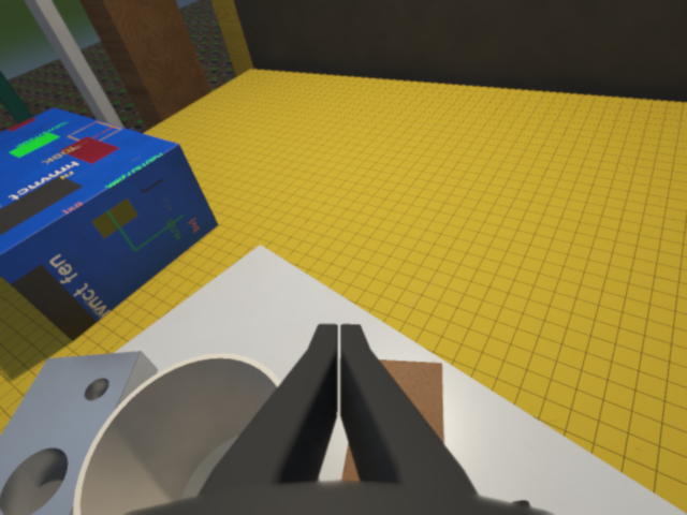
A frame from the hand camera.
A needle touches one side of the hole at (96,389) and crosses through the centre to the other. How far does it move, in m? 0.016
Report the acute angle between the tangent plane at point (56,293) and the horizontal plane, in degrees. 90
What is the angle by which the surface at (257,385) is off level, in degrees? 88
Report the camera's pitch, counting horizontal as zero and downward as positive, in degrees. 43
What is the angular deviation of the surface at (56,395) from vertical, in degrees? 90
